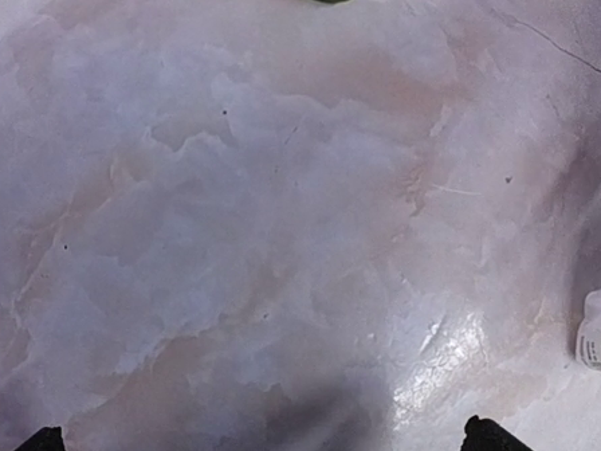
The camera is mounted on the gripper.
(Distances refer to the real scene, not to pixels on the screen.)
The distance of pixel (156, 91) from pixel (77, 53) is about 1.2in.
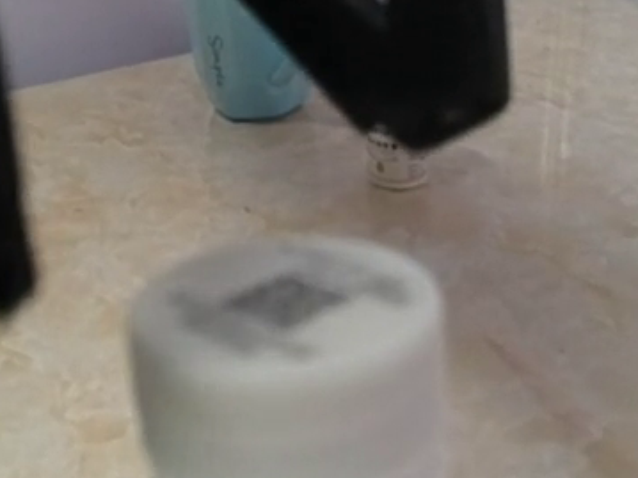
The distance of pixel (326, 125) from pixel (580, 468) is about 12.2in.
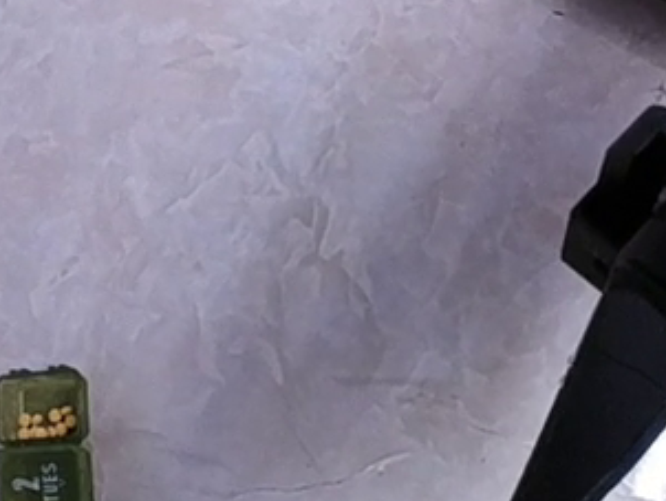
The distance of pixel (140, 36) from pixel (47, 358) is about 6.4in.
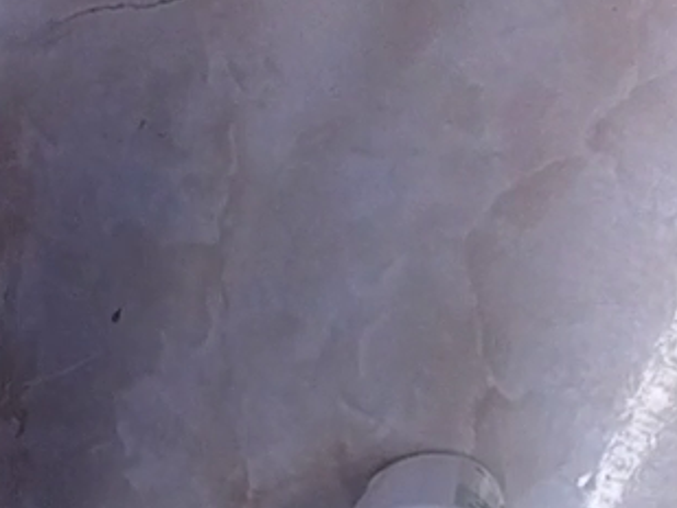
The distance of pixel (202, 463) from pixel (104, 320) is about 1.4in.
